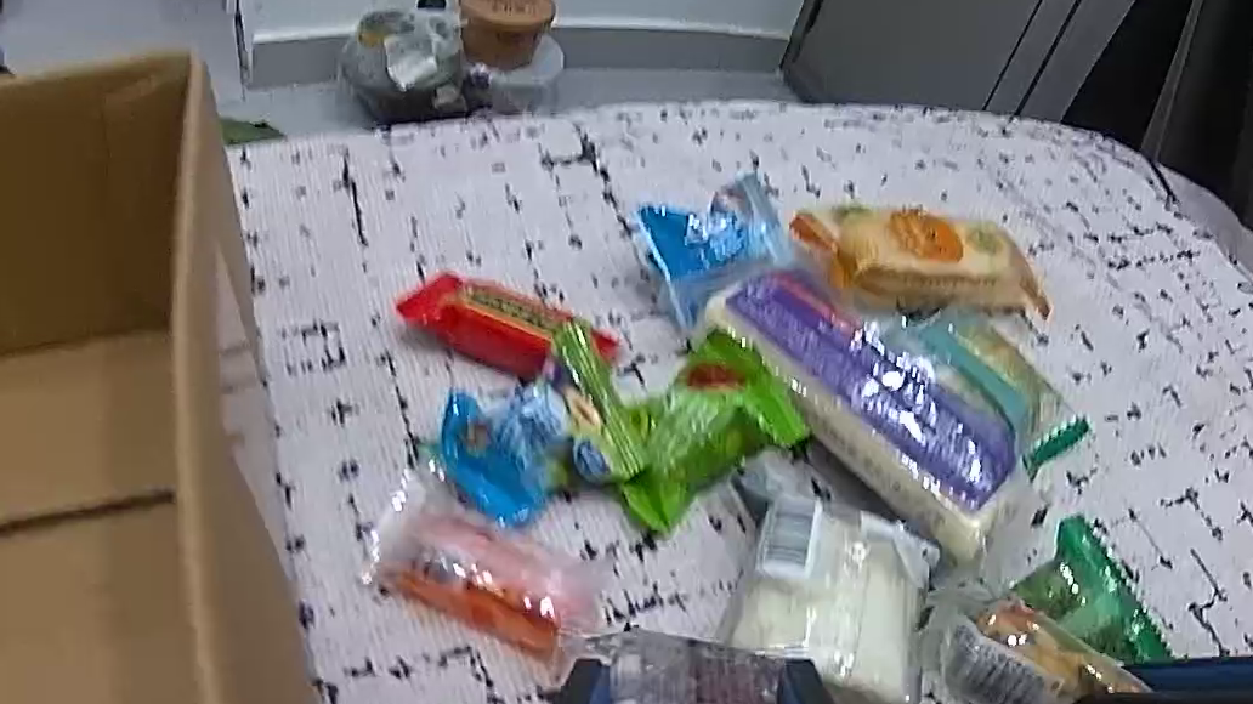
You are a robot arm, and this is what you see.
in this photo, which way does the orange biscuit pack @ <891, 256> have to slide to end up at the cardboard box @ <15, 601>: right or left? Answer: left
Imagine the robot picked up the cardboard box @ <15, 601> and placed it at the orange biscuit pack. Would it have moved the object closer to the camera or farther from the camera? Answer: farther
To get the orange biscuit pack onto the cardboard box @ <15, 601>, is the required image direction down or up? Answer: down
